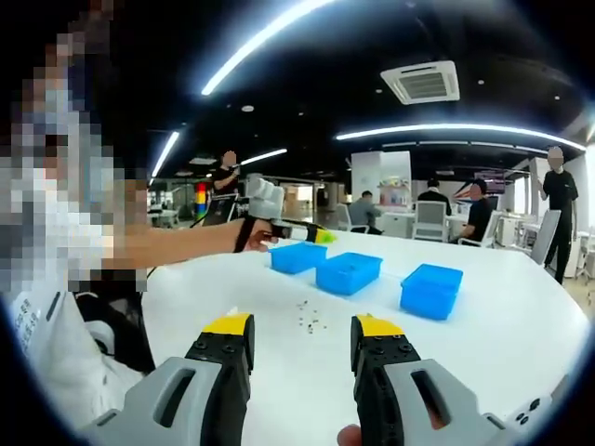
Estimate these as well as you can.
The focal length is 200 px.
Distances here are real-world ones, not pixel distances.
point-to-point distance the point at (375, 105)–the point at (412, 122)	0.94 meters
the point at (375, 105) depth estimate	2.65 meters
the point at (433, 209) z distance from camera	2.21 meters
estimated depth of the point at (412, 122)	2.94 meters
the point at (278, 325) observed depth	0.32 meters
